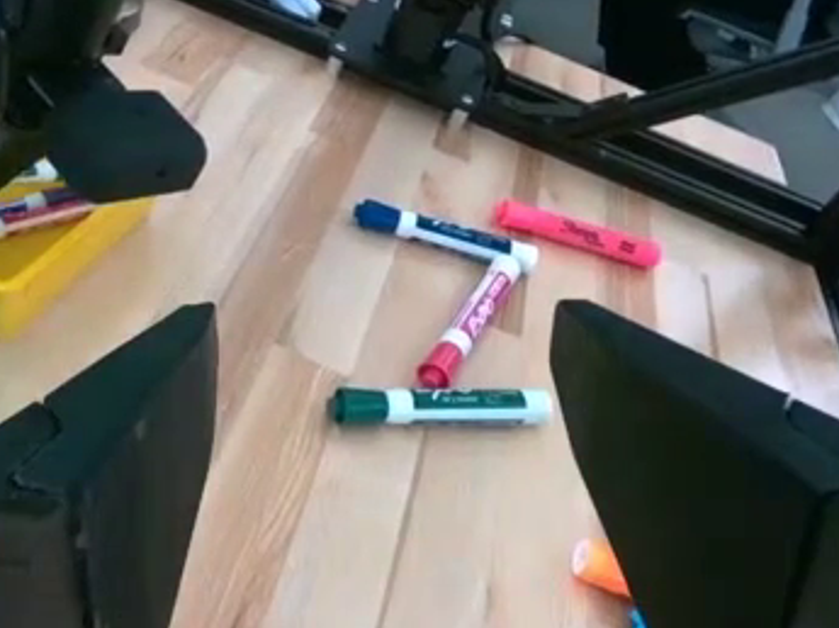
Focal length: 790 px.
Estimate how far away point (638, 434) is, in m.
0.084
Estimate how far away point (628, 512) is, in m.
0.087
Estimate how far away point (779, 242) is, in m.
0.622
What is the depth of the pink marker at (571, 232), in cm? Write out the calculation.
Actual size: about 12.2 cm
Opposite edges: (496, 211), (659, 258)
Apparent size = sqrt((659 - 496)^2 + (258 - 211)^2) = 170 px
Depth = focal length * actual size / apparent size = 790 * 12.2 / 170 = 56.7 cm
